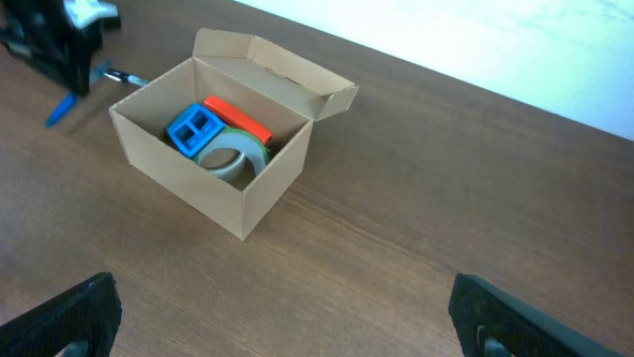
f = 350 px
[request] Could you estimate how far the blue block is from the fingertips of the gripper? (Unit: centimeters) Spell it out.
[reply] Thirty-four centimetres.
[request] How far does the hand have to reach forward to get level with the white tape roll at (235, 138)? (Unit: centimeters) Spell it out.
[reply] Thirty-two centimetres.
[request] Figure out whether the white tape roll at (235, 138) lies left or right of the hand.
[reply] Left.
